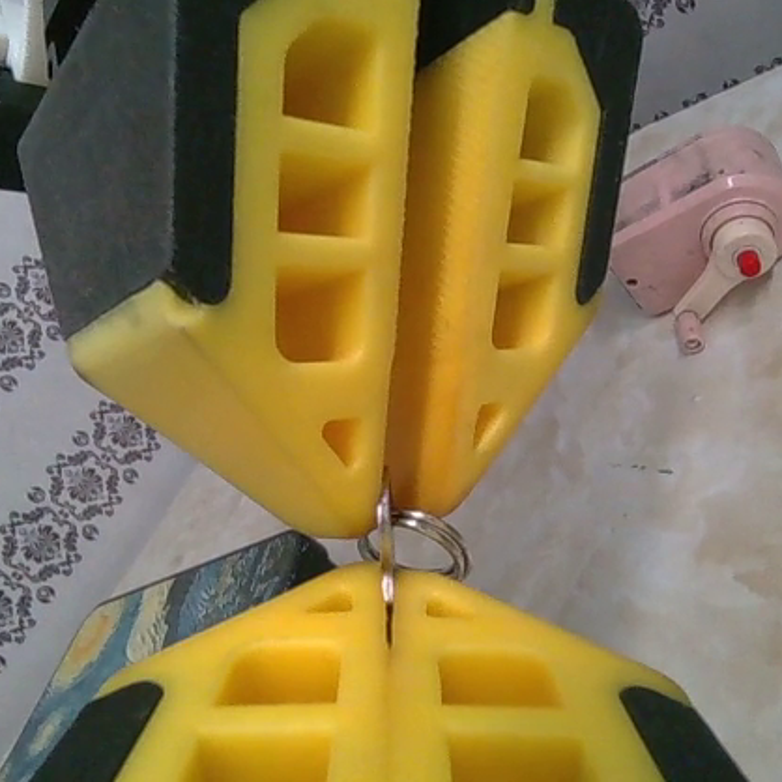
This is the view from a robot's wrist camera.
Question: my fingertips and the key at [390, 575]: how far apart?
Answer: about 0.4 in

